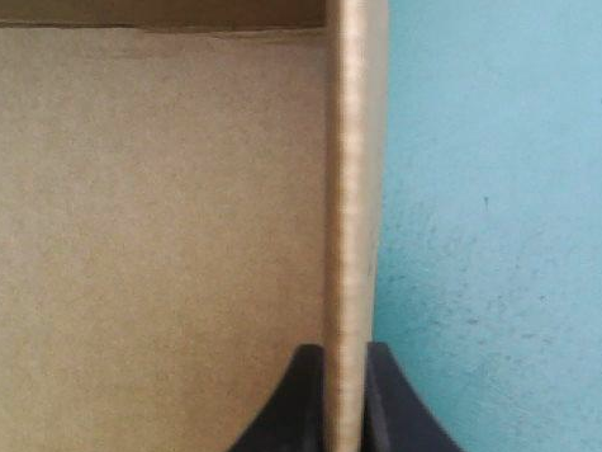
### In this image, is point (560, 59) over 200 mm away from the camera?
A: No B: Yes
B: Yes

### Let me know the depth of point (493, 0).
A: 388 mm B: 237 mm
A: 388 mm

### How far from the camera would you say point (589, 323) is?
A: 764 mm B: 334 mm C: 1155 mm D: 505 mm
B: 334 mm

